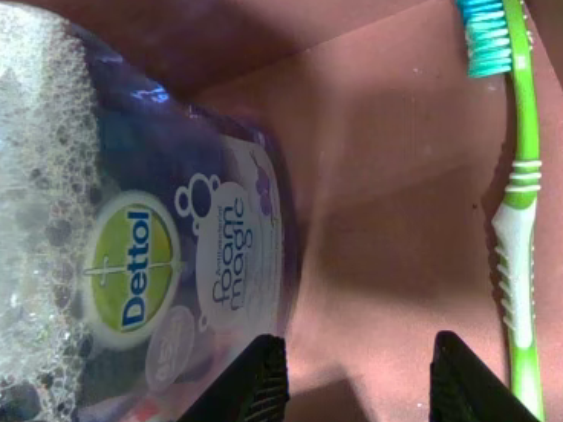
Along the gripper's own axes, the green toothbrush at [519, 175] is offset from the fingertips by 0.05 m to the right, 0.01 m up and 0.06 m forward.
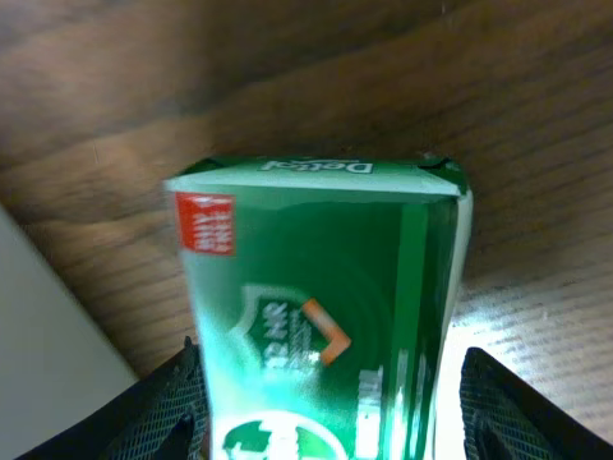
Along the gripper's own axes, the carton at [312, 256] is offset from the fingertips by 0.00 m to the left, 0.04 m up and 0.01 m back.
